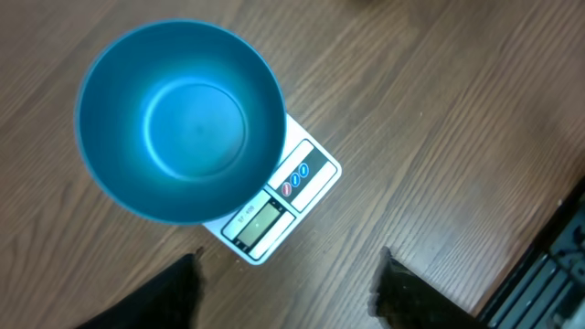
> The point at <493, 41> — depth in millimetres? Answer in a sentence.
I'd estimate 382 millimetres.
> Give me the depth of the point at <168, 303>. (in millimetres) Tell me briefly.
74 millimetres or so.
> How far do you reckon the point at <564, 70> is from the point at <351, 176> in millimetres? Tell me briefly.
Estimated: 324 millimetres.
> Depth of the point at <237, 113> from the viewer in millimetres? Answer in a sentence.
The depth is 310 millimetres.
